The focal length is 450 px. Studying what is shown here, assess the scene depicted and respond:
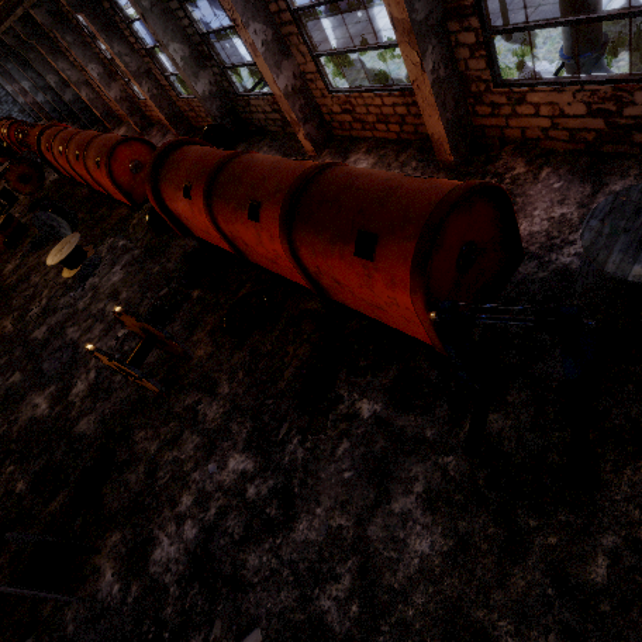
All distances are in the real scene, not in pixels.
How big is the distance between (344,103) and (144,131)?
14.4m

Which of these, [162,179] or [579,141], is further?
[162,179]

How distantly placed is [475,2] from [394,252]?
450 cm

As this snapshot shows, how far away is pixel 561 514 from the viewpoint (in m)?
5.44

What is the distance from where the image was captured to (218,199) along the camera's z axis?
9595 mm

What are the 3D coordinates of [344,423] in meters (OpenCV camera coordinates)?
(0.34, 1.61, 7.34)

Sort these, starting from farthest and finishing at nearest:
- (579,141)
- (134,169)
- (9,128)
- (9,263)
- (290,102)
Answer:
(9,128) > (9,263) > (134,169) > (290,102) > (579,141)

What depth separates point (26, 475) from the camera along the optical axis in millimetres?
10222

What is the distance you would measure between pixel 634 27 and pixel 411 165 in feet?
18.9

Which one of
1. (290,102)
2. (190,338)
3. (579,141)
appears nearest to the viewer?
(579,141)

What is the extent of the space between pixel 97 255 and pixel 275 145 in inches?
294

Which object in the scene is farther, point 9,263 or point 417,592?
point 9,263

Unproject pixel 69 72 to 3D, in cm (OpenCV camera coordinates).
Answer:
(-1330, -1314, 2226)

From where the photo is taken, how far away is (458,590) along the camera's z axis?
17.8 feet

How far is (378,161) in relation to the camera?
35.8 feet

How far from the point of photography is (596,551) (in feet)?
16.8

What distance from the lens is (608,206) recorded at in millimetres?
5679

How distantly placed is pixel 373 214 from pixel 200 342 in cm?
539

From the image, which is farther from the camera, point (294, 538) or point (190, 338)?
point (190, 338)

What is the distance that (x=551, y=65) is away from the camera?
10.8m

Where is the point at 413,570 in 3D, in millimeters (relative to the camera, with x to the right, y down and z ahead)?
(1095, 3028, 5737)

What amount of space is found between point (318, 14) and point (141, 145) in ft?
37.5

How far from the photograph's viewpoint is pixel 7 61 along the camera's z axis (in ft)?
98.6
